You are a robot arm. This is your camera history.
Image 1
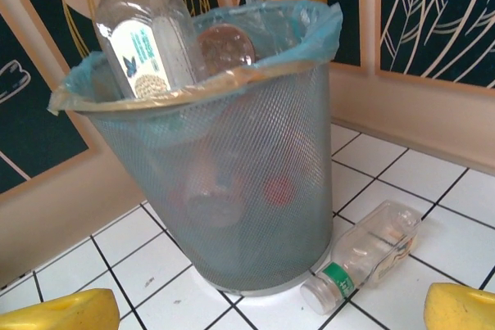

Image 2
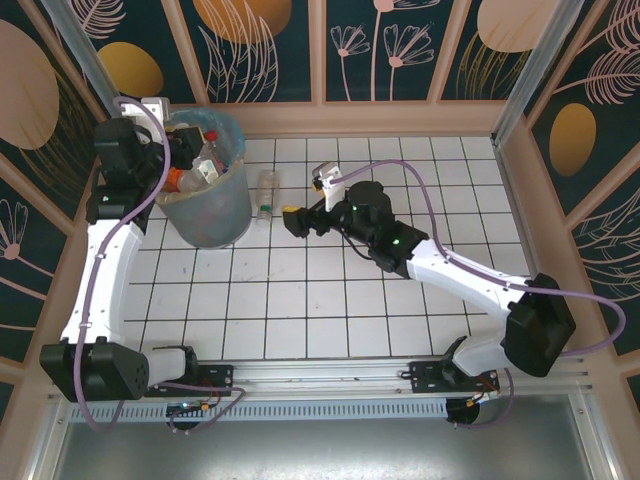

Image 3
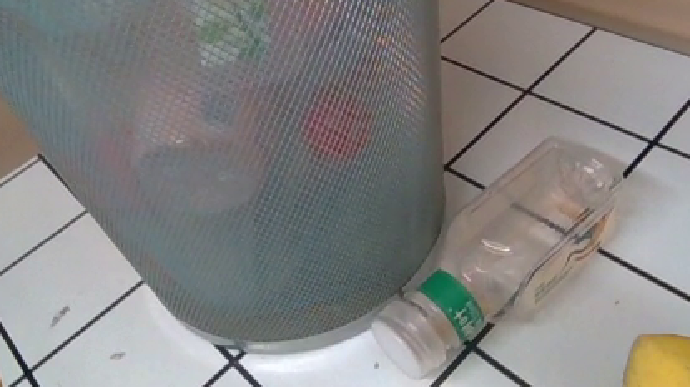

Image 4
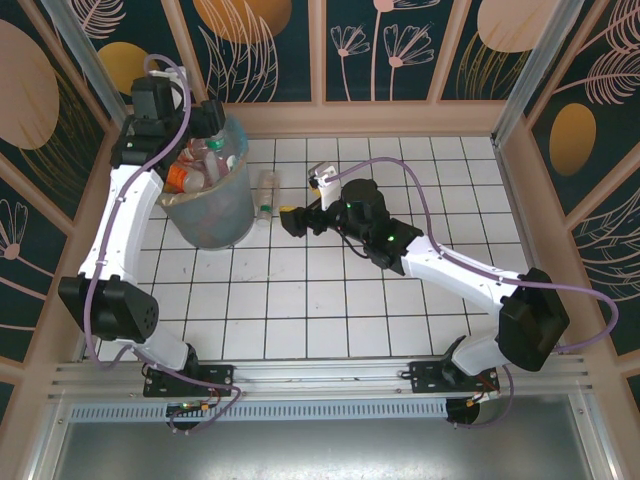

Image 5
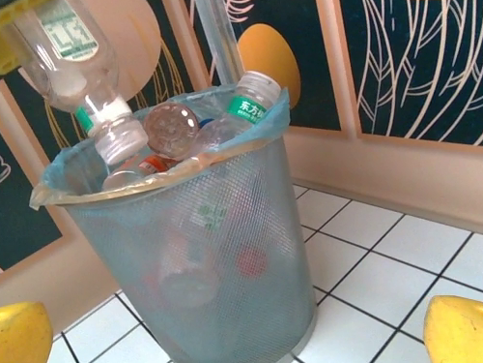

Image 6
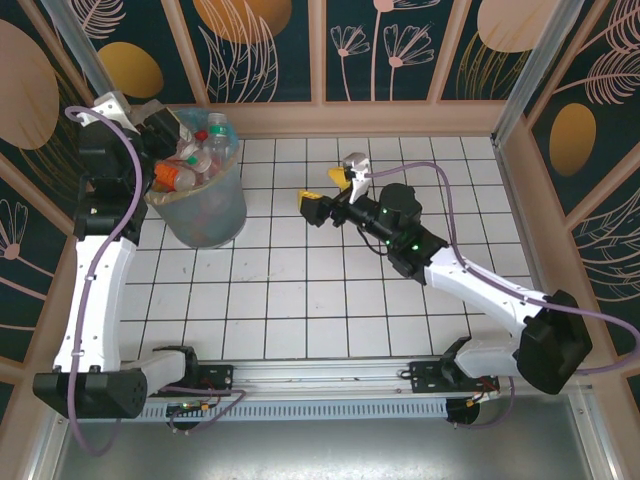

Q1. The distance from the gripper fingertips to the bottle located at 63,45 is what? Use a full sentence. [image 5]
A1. Distance from the claw tips to the bottle located at 63,45 is estimated at 257 millimetres.

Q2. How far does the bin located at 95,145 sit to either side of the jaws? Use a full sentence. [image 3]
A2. Relative to the jaws, the side-to-side position of the bin located at 95,145 is 84 millimetres left.

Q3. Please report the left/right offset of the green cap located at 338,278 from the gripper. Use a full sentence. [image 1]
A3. Laterally, the green cap located at 338,278 lies away from the gripper tips by 80 millimetres right.

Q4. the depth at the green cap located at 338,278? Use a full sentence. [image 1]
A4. The distance from the camera to the green cap located at 338,278 is 353 millimetres.

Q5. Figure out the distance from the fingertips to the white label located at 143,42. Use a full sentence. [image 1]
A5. The white label located at 143,42 is located 194 millimetres from the end effector's fingertips.

